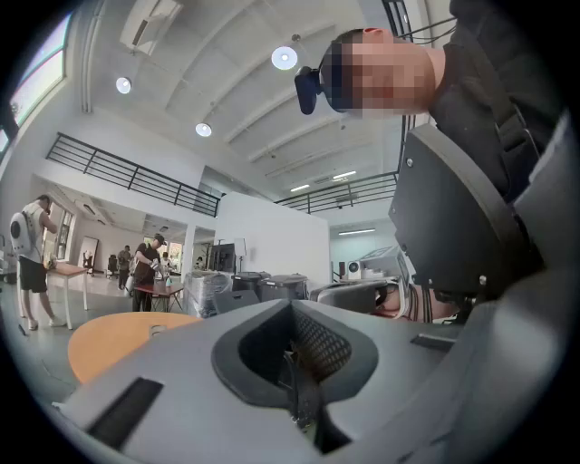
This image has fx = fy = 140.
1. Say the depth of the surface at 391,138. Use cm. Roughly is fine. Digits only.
379
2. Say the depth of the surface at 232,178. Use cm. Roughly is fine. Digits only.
619
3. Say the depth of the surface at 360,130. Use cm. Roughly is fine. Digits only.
441
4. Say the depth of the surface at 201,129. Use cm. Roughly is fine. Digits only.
355
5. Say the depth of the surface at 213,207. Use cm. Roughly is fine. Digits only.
539
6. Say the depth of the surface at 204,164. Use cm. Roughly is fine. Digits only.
513
